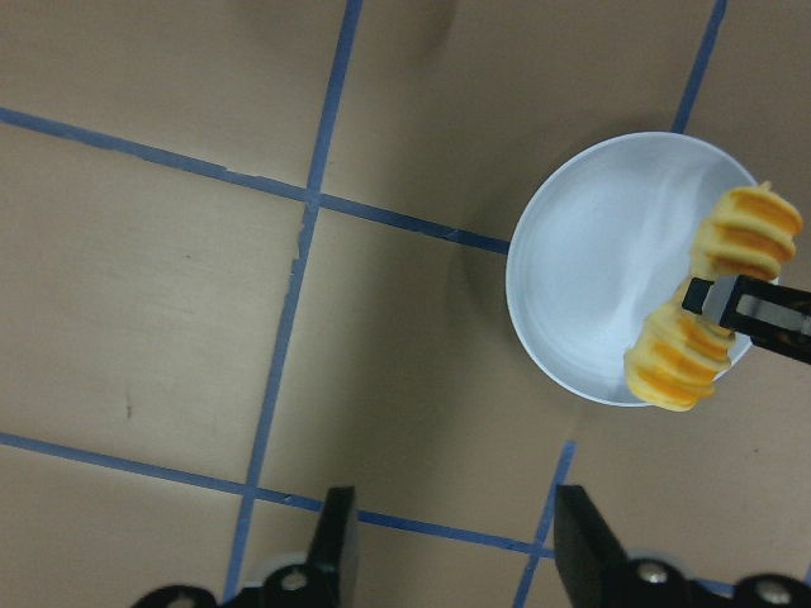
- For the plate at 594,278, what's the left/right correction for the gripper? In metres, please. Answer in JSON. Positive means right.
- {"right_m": 0.129}
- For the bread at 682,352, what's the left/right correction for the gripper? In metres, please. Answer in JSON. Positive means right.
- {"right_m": 0.164}
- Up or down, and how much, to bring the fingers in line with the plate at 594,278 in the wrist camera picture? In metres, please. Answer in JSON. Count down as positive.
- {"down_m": -0.048}
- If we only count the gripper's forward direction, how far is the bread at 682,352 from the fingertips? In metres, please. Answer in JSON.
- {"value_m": 0.220}
